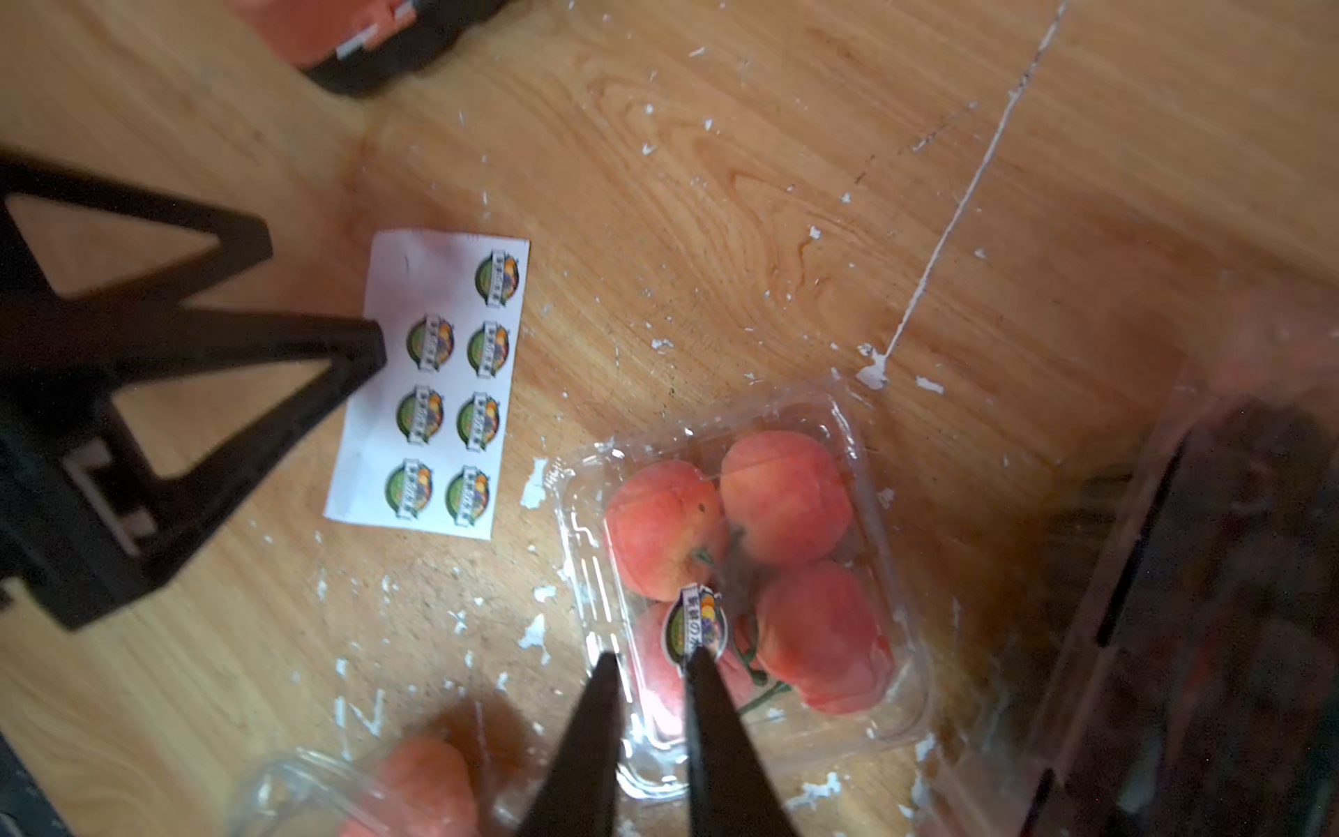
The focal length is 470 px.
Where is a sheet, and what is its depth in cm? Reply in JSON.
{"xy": [435, 384], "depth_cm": 20.3}
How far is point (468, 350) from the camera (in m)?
0.204
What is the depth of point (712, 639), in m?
0.138
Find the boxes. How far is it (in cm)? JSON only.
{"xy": [586, 520], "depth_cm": 18.8}
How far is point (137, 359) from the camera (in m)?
0.113
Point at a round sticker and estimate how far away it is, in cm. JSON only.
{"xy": [694, 623], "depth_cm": 13.8}
